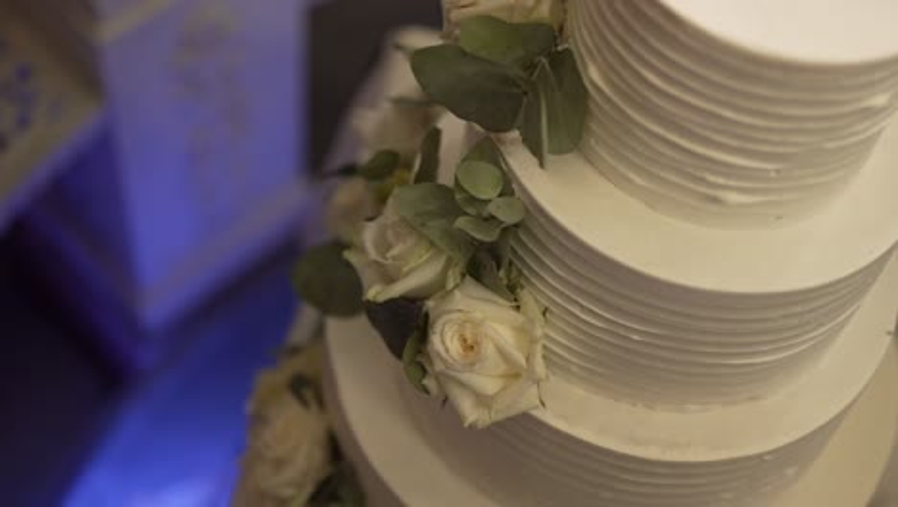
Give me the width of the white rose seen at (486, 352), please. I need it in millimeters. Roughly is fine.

61 mm

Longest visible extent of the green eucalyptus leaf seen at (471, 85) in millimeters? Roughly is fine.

51 mm

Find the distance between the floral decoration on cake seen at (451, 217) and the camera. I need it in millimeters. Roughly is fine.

858 mm

